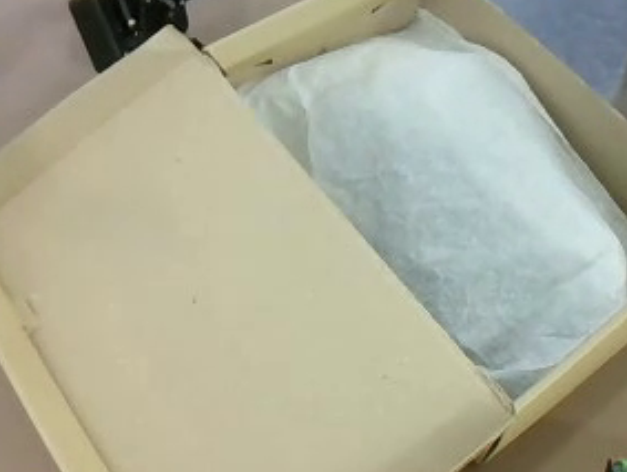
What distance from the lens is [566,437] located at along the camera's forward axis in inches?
20.63

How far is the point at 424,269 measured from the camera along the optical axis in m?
0.524

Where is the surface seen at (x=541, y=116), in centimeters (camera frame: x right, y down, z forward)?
(16.4, -8.7, 55.8)

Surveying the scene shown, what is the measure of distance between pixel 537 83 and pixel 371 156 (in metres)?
0.140

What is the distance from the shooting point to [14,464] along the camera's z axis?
531mm

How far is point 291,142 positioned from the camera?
0.590m

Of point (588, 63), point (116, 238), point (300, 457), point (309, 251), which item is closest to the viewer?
point (300, 457)

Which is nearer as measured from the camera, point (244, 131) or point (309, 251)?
point (309, 251)

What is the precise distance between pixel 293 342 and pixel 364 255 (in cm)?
6.5

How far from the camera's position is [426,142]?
545mm

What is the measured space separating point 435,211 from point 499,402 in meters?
0.157

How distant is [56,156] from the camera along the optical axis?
1.818ft

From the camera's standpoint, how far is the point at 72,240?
20.85 inches

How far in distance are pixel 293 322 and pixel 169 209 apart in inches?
4.63

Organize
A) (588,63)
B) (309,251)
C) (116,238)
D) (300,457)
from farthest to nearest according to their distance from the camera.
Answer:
(588,63)
(116,238)
(309,251)
(300,457)

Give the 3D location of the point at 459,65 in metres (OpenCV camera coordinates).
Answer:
(0.108, -0.128, 0.581)

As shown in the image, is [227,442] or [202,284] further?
[202,284]

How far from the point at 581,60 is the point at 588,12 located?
0.679ft

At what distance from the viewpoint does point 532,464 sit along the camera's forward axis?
0.516m

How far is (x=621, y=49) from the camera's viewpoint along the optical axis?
78.52 inches

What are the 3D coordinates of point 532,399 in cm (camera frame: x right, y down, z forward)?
(12.1, 9.2, 42.8)

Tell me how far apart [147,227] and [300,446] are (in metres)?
0.176

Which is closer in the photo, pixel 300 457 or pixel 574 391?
pixel 300 457
